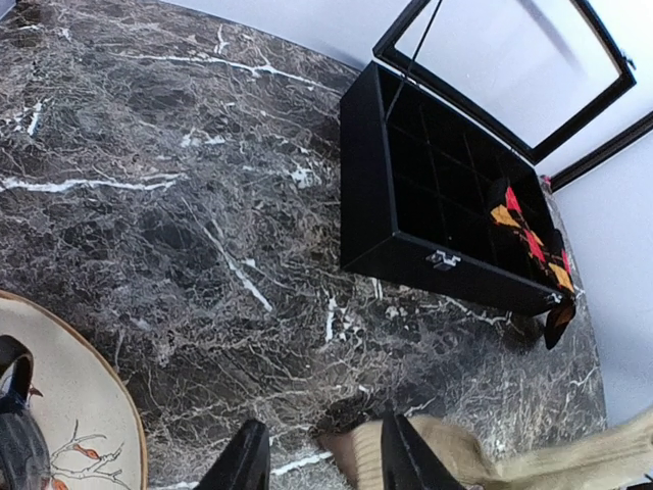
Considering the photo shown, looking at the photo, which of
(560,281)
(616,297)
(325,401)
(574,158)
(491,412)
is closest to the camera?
(325,401)

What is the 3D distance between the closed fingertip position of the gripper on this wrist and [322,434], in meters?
0.18

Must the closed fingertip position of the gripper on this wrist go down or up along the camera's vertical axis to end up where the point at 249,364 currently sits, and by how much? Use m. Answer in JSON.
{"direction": "down", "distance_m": 0.035}

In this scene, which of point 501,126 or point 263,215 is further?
point 501,126

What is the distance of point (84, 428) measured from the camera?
160 millimetres

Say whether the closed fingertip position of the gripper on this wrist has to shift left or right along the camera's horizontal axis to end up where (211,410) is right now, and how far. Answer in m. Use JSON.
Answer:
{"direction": "left", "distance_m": 0.075}

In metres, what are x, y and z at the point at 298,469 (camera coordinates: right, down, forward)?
(-0.014, 0.165, 0.225)

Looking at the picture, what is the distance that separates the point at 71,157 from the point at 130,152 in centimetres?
5.2

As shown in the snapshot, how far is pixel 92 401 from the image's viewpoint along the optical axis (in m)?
0.17

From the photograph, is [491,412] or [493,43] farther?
[493,43]

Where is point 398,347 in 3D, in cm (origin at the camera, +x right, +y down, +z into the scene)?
(7.6, 9.5, 31.5)

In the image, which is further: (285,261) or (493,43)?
(493,43)

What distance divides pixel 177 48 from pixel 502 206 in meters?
0.46

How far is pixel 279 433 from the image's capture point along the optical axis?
9.10 inches

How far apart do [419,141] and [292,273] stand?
0.710ft

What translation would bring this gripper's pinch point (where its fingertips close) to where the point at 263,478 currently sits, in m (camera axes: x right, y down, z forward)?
(-0.017, 0.010, -0.011)

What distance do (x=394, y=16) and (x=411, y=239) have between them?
1.195 ft

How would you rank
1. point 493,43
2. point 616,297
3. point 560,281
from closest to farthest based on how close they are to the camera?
point 560,281, point 493,43, point 616,297

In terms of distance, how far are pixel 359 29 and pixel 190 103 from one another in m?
0.29

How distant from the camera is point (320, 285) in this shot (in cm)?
30.2

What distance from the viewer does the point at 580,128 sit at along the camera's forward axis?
43.2 centimetres

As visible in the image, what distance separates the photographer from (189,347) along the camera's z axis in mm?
227

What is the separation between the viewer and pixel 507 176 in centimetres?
50.7

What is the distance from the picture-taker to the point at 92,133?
0.25 meters

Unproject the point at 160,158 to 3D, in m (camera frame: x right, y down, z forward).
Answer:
(-0.134, -0.075, 0.274)

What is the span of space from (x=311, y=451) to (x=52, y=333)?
19.9cm

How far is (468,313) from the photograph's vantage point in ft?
1.26
